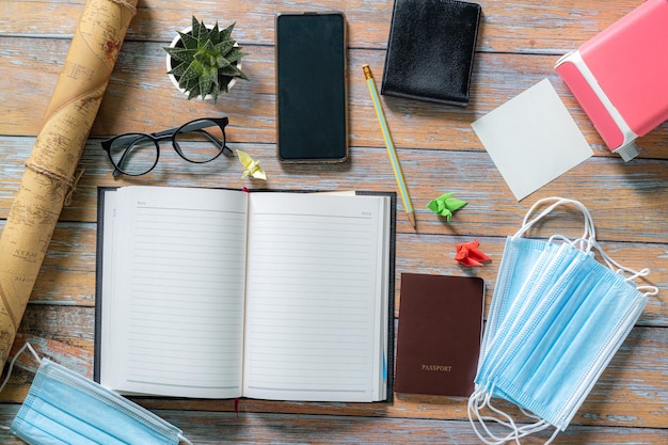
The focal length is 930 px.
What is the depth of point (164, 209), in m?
0.94
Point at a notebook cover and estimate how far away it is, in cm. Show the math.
Pixel: (390, 281)
Opposite edges: (95, 279), (394, 283)
Apparent span = sqrt((394 - 95)^2 + (283 - 279)^2) = 299 px
Physical span ≈ 31.3 cm
Depth = focal length * physical span / apparent span = 930 * 31.3 / 299 = 97.4 cm
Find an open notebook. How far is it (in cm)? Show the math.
Pixel: (244, 293)
Opposite edges: (97, 285), (392, 302)
Apparent span = sqrt((392 - 97)^2 + (302 - 285)^2) = 295 px
Physical span ≈ 30.2 cm
Depth = focal length * physical span / apparent span = 930 * 30.2 / 295 = 95.2 cm
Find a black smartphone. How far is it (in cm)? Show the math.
Pixel: (312, 88)
Opposite edges: (308, 12), (313, 161)
Apparent span = sqrt((313 - 308)^2 + (161 - 12)^2) = 149 px
Physical span ≈ 15.5 cm
Depth = focal length * physical span / apparent span = 930 * 15.5 / 149 = 96.7 cm
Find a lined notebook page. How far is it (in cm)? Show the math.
Pixel: (178, 291)
Opposite edges: (176, 394), (180, 189)
Apparent span = sqrt((180 - 176)^2 + (394 - 189)^2) = 205 px
Physical span ≈ 20.8 cm
Depth = focal length * physical span / apparent span = 930 * 20.8 / 205 = 94.4 cm
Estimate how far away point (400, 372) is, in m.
0.97
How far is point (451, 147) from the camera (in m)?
0.98
